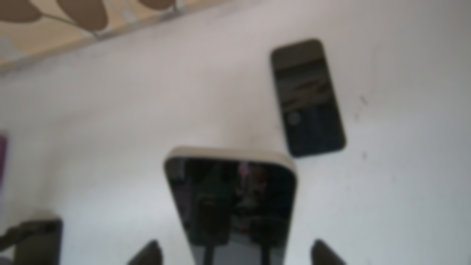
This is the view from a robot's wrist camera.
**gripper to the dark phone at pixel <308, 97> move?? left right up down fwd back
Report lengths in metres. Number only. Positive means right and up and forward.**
0.099, 0.031, 0.190

